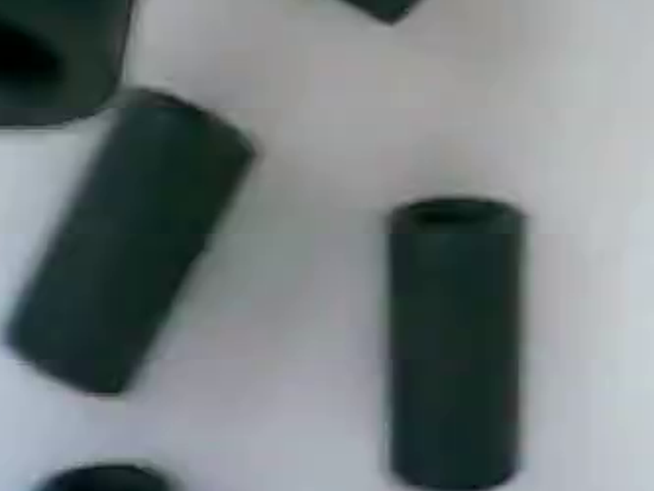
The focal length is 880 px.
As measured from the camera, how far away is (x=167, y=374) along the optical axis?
257mm

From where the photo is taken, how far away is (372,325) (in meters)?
0.250

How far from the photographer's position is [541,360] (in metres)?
0.240

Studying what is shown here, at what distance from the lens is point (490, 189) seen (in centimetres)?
25.1
